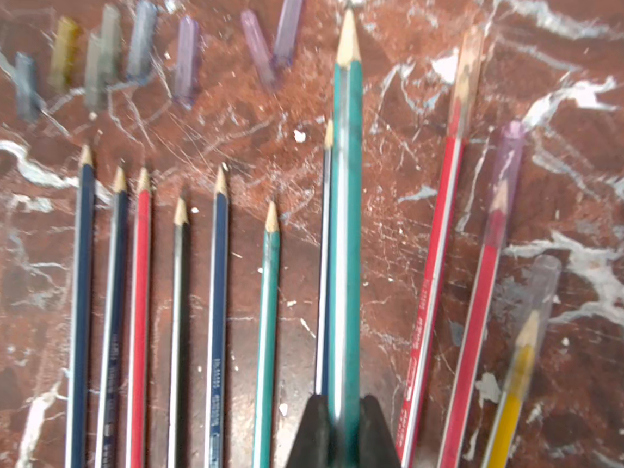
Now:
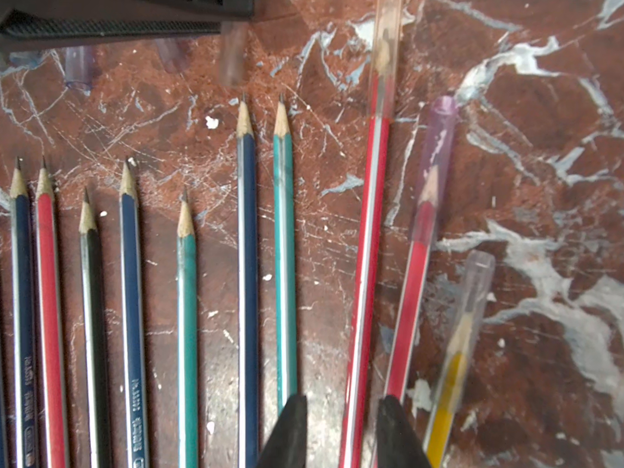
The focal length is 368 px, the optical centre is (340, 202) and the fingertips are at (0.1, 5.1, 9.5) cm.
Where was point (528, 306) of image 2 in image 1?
[590, 308]
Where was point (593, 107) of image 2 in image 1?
out of view
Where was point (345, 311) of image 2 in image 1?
[416, 307]
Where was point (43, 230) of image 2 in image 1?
[141, 221]
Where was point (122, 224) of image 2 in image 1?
[215, 219]
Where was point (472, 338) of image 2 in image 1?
[539, 336]
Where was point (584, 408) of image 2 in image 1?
out of view
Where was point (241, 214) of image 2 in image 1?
[325, 215]
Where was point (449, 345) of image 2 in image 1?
[516, 341]
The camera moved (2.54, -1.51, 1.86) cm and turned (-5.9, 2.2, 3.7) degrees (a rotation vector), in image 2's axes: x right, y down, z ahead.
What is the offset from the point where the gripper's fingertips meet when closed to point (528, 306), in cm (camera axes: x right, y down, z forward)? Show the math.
In image 1: (590, 308)
Lens distortion: small
With the camera's turn undone = (590, 308) rotated by (5.9, -2.2, -3.7) degrees = (570, 251)
Shift in y = 251 - 306 = -55 px
Pixels from centre = 251 - 202 = 49 px
Depth = (focal length × move down - pixels from centre × move ahead) / shift = (368 × (-1.51) - 49 × 1.86) / (-55) = (-555.68 - 91.14) / (-55) = -646.82 / (-55) = 11.8 cm
Right of the camera ≈ 6.1 cm
Down from the camera ≈ 3.1 cm
From the fingertips = (right, down, depth) - fingertips = (6.1, 3.1, 11.8) - (0.1, 5.1, 9.5) = (6.0, -2.0, 2.3) cm
Between the fingers? no
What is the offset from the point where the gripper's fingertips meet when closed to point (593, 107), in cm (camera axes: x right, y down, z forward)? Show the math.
In image 1: out of view, so can't triangulate
Estimated depth ≈ 11.9 cm
Right of the camera ≈ 8.2 cm
Down from the camera ≈ -2.9 cm
From the fingertips = (right, down, depth) - fingertips = (8.2, -2.9, 11.9) - (0.1, 5.1, 9.5) = (8.1, -8.0, 2.4) cm
Between the fingers? no
